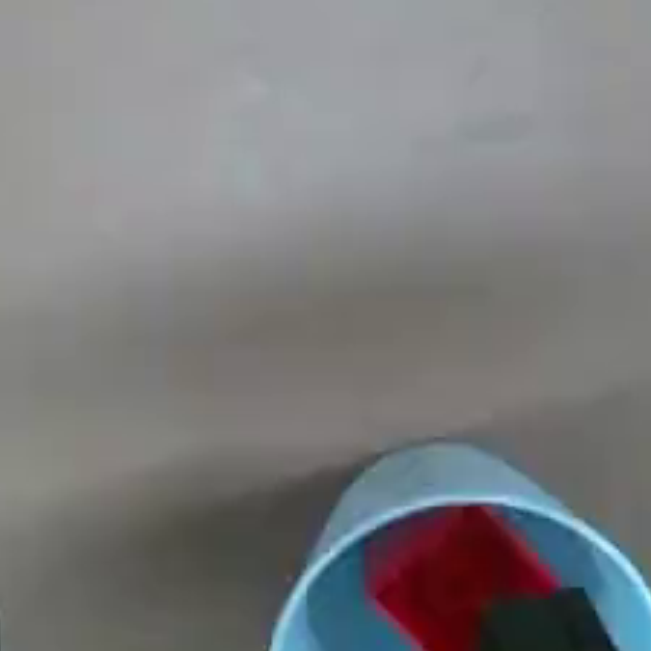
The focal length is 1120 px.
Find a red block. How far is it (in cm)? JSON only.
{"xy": [441, 585], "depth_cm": 23.0}
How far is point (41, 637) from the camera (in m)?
0.294
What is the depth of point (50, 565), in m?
0.293
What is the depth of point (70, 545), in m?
0.292
